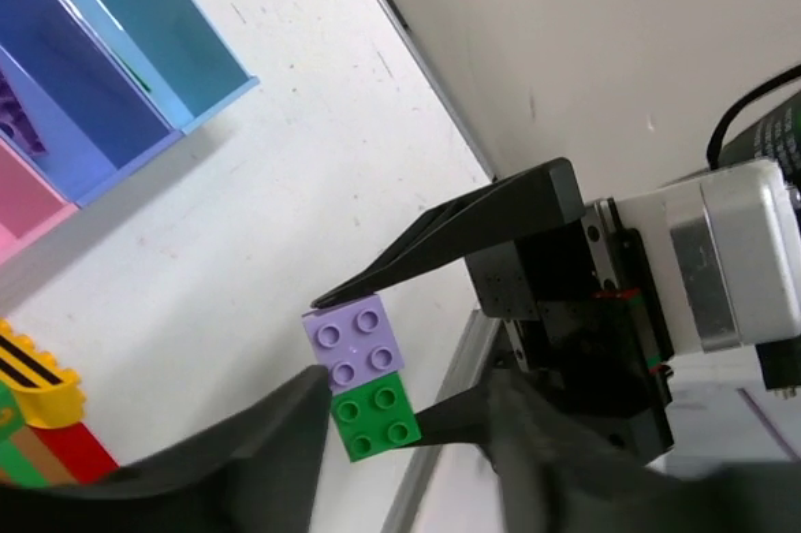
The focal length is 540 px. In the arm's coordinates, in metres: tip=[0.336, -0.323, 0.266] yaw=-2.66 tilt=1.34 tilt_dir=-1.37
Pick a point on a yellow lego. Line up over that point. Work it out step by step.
Yellow lego: at (47, 392)
Spot straight below the gripper: (84, 436)
Offset right in the picture ≈ -0.037 m
Offset up in the picture ≈ 0.013 m
Picture right, in the arm's axes = (cos(yaw), sin(yaw)) = (cos(-2.66), sin(-2.66)) = (-0.886, -0.463)
Picture up, in the arm's axes = (-sin(yaw), cos(yaw)) = (0.463, -0.886)
Move = offset right * picture right + offset up * picture up = -0.037 * (-0.886, -0.463) + 0.013 * (0.463, -0.886) = (0.039, 0.006) m
Target = tip + move = (0.336, -0.323) + (0.039, 0.006) = (0.375, -0.317) m
Distance to move = sqrt(0.039^2 + 0.006^2) = 0.039 m
Lined up before the move (within 0.02 m)? 0.039 >= 0.02, so no
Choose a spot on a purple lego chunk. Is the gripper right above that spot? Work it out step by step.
Purple lego chunk: at (22, 130)
Spot straight below the gripper: (84, 436)
Offset right in the picture ≈ -0.068 m
Offset up in the picture ≈ 0.154 m
Picture right, in the arm's axes = (cos(yaw), sin(yaw)) = (cos(-2.66), sin(-2.66)) = (-0.886, -0.463)
Picture up, in the arm's axes = (-sin(yaw), cos(yaw)) = (0.463, -0.886)
Move = offset right * picture right + offset up * picture up = -0.068 * (-0.886, -0.463) + 0.154 * (0.463, -0.886) = (0.132, -0.105) m
Target = tip + move = (0.336, -0.323) + (0.132, -0.105) = (0.468, -0.428) m
Distance to move = sqrt(0.132^2 + (-0.105)^2) = 0.169 m
Lined up (within 0.02 m)? 0.169 >= 0.02, so no
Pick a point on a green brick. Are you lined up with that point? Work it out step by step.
Green brick: at (375, 417)
Spot straight below the gripper: (84, 436)
Offset right in the picture ≈ 0.049 m
Offset up in the picture ≈ 0.000 m
Picture right, in the arm's axes = (cos(yaw), sin(yaw)) = (cos(-2.66), sin(-2.66)) = (-0.886, -0.463)
Picture up, in the arm's axes = (-sin(yaw), cos(yaw)) = (0.463, -0.886)
Move = offset right * picture right + offset up * picture up = 0.049 * (-0.886, -0.463) + 0.000 * (0.463, -0.886) = (-0.043, -0.023) m
Target = tip + move = (0.336, -0.323) + (-0.043, -0.023) = (0.293, -0.346) m
Distance to move = sqrt((-0.043)^2 + (-0.023)^2) = 0.049 m
Lined up (within 0.02 m)? 0.049 >= 0.02, so no
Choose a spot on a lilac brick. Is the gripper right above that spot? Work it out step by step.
Lilac brick: at (350, 335)
Spot straight below the gripper: (84, 436)
Offset right in the picture ≈ 0.028 m
Offset up in the picture ≈ 0.029 m
Picture right, in the arm's axes = (cos(yaw), sin(yaw)) = (cos(-2.66), sin(-2.66)) = (-0.886, -0.463)
Picture up, in the arm's axes = (-sin(yaw), cos(yaw)) = (0.463, -0.886)
Move = offset right * picture right + offset up * picture up = 0.028 * (-0.886, -0.463) + 0.029 * (0.463, -0.886) = (-0.011, -0.039) m
Target = tip + move = (0.336, -0.323) + (-0.011, -0.039) = (0.325, -0.362) m
Distance to move = sqrt((-0.011)^2 + (-0.039)^2) = 0.041 m
Lined up (within 0.02 m)? 0.041 >= 0.02, so no
